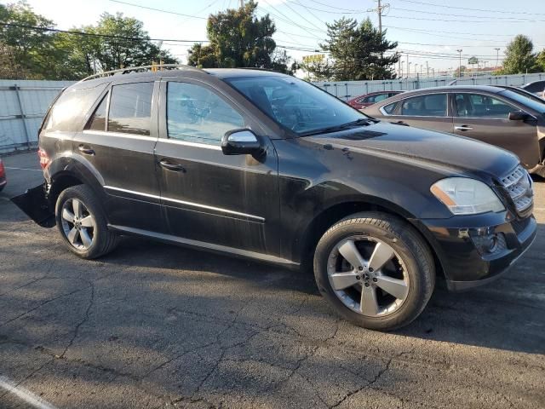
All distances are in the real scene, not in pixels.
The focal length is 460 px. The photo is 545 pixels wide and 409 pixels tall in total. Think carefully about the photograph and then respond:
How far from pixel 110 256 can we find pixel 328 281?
8.55 ft

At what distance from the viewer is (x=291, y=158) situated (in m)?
3.21

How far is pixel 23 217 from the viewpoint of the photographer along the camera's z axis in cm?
662

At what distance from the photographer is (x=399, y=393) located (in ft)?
8.03

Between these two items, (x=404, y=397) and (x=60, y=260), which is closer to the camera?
(x=404, y=397)

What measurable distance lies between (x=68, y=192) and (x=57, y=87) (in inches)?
627

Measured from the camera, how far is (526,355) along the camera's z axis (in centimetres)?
271

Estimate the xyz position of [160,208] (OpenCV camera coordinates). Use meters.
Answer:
(-0.95, 0.03, 3.92)

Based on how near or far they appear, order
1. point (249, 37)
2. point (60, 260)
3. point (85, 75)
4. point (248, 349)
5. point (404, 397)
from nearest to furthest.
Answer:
point (404, 397), point (248, 349), point (60, 260), point (249, 37), point (85, 75)

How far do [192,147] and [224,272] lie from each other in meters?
1.21

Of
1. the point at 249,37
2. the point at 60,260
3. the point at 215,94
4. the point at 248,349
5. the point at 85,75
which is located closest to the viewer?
the point at 248,349

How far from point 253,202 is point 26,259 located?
9.56ft

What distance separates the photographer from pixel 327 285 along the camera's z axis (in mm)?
3164

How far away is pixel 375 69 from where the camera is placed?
56719 mm

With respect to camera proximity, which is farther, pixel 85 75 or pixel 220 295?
pixel 85 75

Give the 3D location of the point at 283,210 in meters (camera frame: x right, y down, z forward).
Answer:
(0.08, 0.04, 3.27)

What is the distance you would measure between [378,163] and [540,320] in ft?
4.99

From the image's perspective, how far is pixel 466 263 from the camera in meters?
2.76

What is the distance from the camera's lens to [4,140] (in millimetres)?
16062

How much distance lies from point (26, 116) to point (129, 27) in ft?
161

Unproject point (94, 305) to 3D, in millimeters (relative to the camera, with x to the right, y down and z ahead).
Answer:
(-1420, 807, 3682)

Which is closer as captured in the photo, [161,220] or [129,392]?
[129,392]

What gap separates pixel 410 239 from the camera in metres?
2.82
